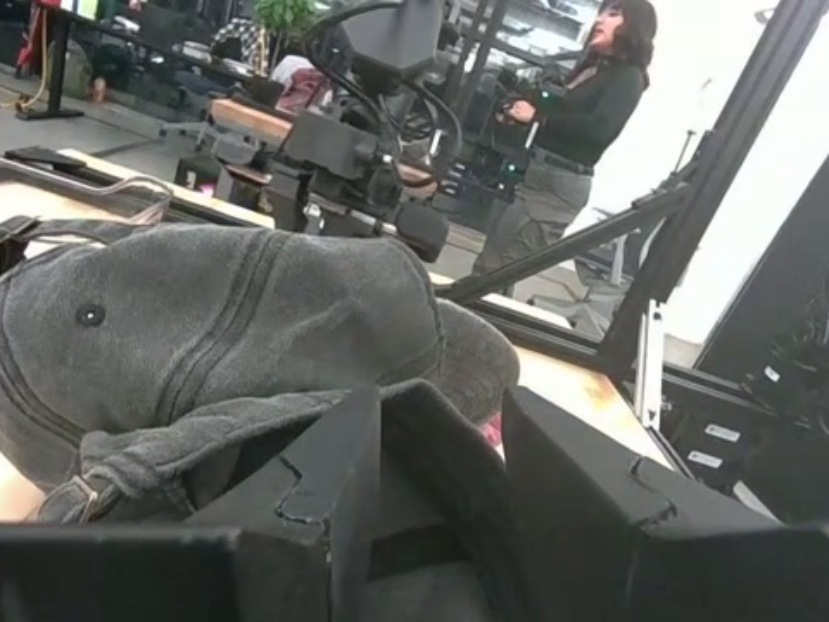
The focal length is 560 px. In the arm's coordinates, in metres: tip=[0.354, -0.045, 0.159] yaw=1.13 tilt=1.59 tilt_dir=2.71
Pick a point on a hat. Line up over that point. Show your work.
Hat: pixel (132, 329)
Spot straight below the gripper: below the image
Error right in the image ≈ -0.089 m
Error up in the image ≈ 0.072 m
Image right, in the arm's axes = (cos(yaw), sin(yaw)) = (cos(1.13), sin(1.13)) = (0.427, 0.904)
Image up, in the arm's axes = (-sin(yaw), cos(yaw)) = (-0.904, 0.427)
Move = error right · image right + error up · image up = -0.089 · (0.427, 0.904) + 0.072 · (-0.904, 0.427) = (-0.103, -0.050) m
Goal = tip + move = (0.354, -0.045) + (-0.103, -0.050) = (0.251, -0.095) m
Distance to move = √((-0.103)² + (-0.050)²) = 0.114 m
Lined up already (within 0.02 m)? 0.114 ≥ 0.02, so no
